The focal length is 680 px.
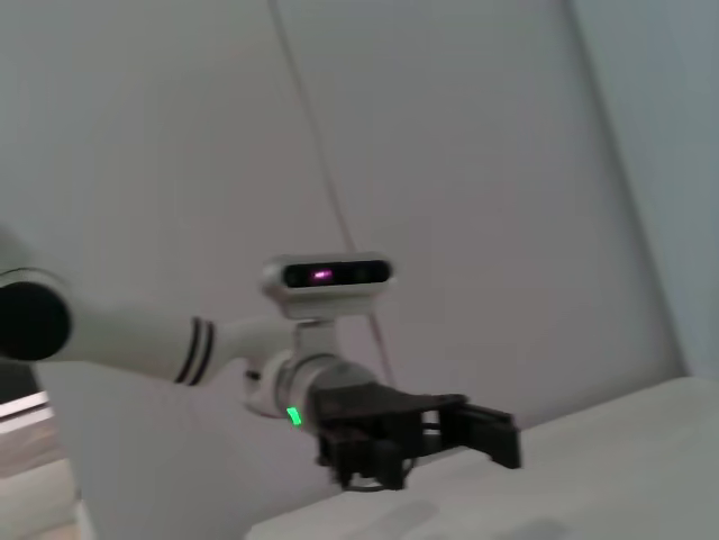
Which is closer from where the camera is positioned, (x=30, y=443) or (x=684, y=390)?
(x=684, y=390)

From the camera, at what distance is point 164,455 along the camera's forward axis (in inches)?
29.70

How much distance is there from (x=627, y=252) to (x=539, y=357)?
0.169m

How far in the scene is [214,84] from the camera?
0.746 meters

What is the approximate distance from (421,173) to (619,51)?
0.247m

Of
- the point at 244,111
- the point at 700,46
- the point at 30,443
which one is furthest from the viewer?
the point at 30,443

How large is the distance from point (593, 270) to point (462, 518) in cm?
35.9

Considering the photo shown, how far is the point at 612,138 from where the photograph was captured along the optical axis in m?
0.811

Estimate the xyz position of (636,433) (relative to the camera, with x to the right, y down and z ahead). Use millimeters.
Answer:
(284, 171, 723)

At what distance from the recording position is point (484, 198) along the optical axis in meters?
0.810

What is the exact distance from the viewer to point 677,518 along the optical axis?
1.743 feet

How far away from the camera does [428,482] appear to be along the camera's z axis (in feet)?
2.471

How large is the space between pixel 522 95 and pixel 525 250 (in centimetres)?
18.4

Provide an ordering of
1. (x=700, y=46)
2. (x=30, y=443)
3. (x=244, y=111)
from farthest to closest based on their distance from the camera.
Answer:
(x=30, y=443), (x=244, y=111), (x=700, y=46)

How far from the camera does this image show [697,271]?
0.741 metres

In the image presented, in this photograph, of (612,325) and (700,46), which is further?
(612,325)

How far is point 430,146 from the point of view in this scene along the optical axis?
31.27 inches

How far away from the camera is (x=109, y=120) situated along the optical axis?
2.392 ft

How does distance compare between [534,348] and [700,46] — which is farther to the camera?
[534,348]

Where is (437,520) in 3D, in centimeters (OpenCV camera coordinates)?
(6.7, 23.5, 64.9)

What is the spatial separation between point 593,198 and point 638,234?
0.236 ft

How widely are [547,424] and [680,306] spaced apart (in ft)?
0.678

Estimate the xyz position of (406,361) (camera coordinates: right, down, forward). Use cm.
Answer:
(4.6, 10.7, 80.6)
